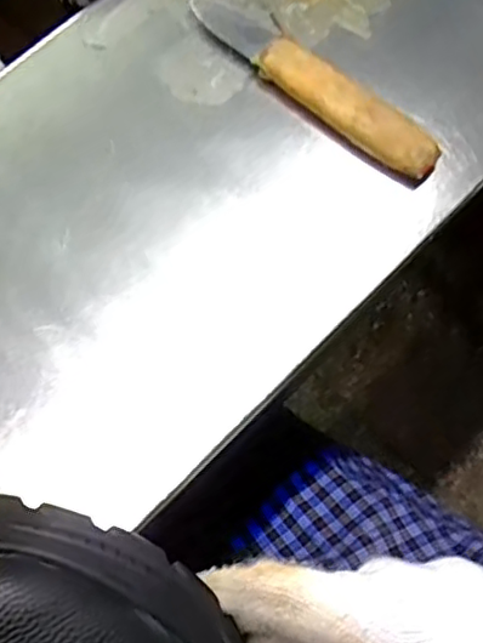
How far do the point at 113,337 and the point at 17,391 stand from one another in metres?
0.054

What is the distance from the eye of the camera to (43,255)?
0.372 metres

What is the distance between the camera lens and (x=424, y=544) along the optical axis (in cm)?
46.9

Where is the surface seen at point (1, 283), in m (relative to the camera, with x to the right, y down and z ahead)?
(-0.123, -0.019, 0.368)

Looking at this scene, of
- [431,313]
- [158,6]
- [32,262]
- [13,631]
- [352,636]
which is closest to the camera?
[13,631]

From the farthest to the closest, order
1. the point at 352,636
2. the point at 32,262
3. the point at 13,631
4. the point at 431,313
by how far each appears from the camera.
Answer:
the point at 431,313 > the point at 32,262 > the point at 352,636 > the point at 13,631

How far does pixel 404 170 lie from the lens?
1.288 ft

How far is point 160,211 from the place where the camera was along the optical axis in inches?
15.10

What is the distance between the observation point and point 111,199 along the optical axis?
1.258 ft

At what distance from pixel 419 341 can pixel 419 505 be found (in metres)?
0.629

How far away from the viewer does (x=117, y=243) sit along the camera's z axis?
375 millimetres

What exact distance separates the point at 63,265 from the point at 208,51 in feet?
0.498

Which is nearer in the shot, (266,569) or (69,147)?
(266,569)

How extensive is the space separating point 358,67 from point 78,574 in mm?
319

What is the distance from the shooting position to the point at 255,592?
0.274 metres

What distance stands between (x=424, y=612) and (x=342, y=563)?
0.205 meters

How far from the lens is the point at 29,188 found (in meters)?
0.385

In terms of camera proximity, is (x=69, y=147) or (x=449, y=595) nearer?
(x=449, y=595)

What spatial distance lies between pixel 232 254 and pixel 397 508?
0.719 ft

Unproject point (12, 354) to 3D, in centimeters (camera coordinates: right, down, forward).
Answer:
(-11.4, 1.7, 35.5)

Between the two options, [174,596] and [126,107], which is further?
[126,107]

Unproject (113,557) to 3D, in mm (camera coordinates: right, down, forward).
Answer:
(-47, 86, 258)

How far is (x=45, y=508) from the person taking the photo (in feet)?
0.872
